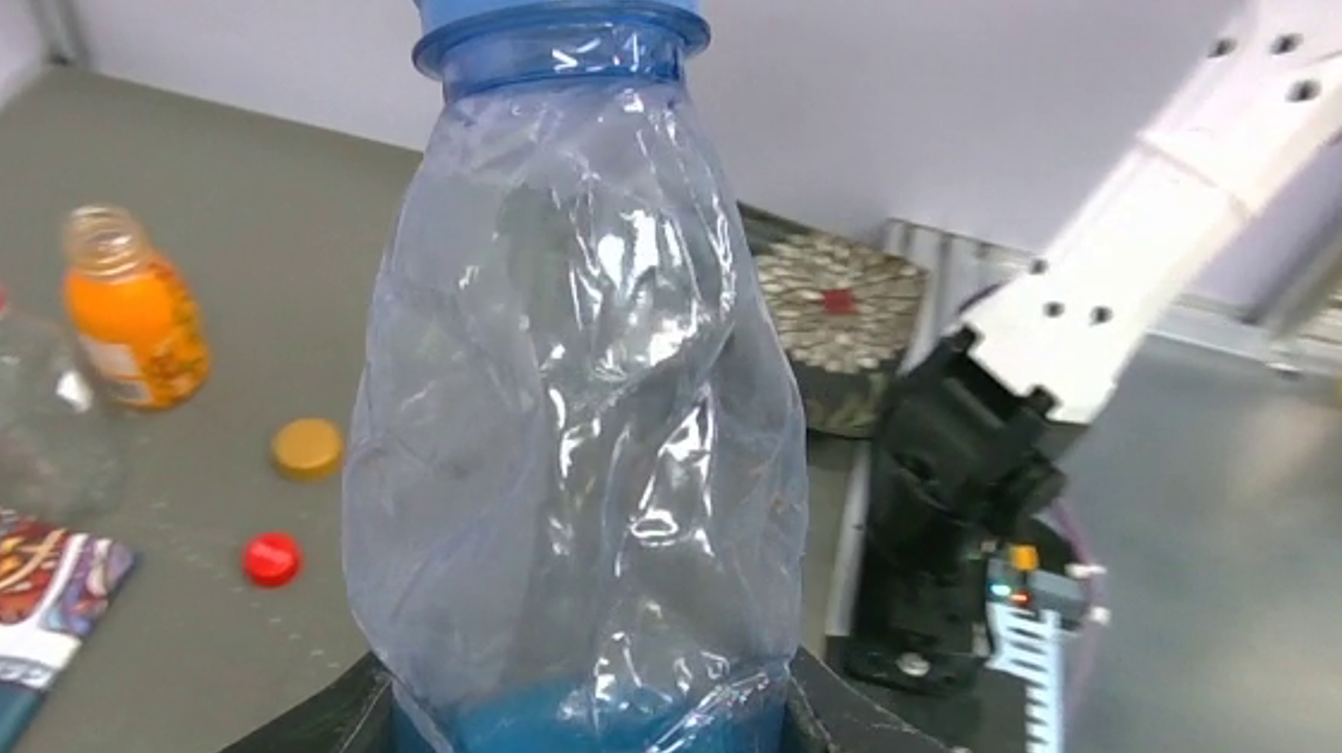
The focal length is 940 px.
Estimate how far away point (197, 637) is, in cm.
48.5
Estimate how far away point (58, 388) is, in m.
0.458
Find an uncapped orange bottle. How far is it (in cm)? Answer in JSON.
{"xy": [135, 311], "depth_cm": 51.5}
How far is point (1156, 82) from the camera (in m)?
0.614
